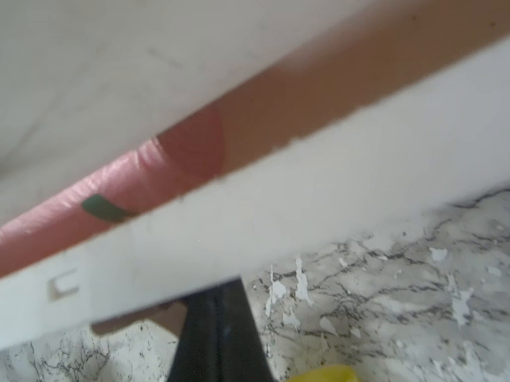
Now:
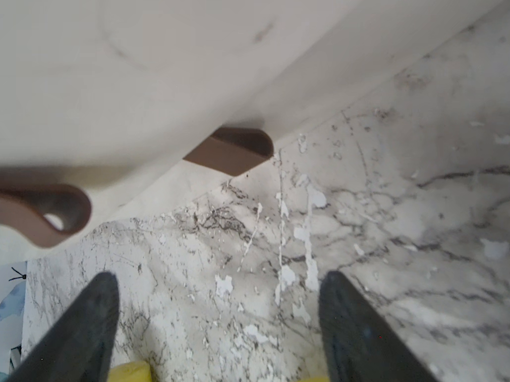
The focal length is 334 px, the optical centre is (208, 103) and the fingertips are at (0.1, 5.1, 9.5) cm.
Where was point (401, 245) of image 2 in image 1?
[376, 257]
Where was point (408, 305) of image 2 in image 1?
[381, 300]
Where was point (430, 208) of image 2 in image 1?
[397, 228]
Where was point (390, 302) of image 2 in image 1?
[368, 300]
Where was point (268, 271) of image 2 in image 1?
[259, 288]
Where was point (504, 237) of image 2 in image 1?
[444, 246]
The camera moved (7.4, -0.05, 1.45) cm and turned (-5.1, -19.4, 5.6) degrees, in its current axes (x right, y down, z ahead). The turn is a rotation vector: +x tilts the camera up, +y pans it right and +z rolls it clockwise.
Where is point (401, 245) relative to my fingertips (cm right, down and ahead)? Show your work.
Same point in image 1: (376, 257)
Lens distortion: small
With the camera's turn undone = (376, 257) rotated by (5.1, 19.4, -5.6) degrees = (561, 233)
Disparity in x = 561 - 401 = 160 px
Pixels from centre = 561 - 208 = 353 px
Depth = (focal length × move right - pixels from centre × move ahead) / disparity = (334 × 7.4 - 353 × 1.45) / 160 = (2471.6 - 511.85) / 160 = 1959.75 / 160 = 12.2 cm
Right of the camera ≈ 7.1 cm
Down from the camera ≈ 4.9 cm
Offset = (right, down, depth) - fingertips = (7.1, 4.9, 12.2) - (0.1, 5.1, 9.5) = (7.0, -0.2, 2.7) cm
Would closing now pinch that exact spot? no
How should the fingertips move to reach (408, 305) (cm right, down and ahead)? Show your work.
Same point in image 1: (381, 300)
Lens distortion: small
With the camera's turn undone = (381, 300) rotated by (5.1, 19.4, -5.6) degrees = (571, 285)
Disparity in x = 571 - 408 = 163 px
Pixels from centre = 571 - 208 = 363 px
Depth = (focal length × move right - pixels from centre × move ahead) / disparity = (334 × 7.4 - 363 × 1.45) / 163 = (2471.6 - 526.35) / 163 = 1945.25 / 163 = 11.9 cm
Right of the camera ≈ 7.1 cm
Down from the camera ≈ 6.8 cm
Offset = (right, down, depth) - fingertips = (7.1, 6.8, 11.9) - (0.1, 5.1, 9.5) = (7.0, 1.7, 2.4) cm
Would closing now pinch that exact spot? no
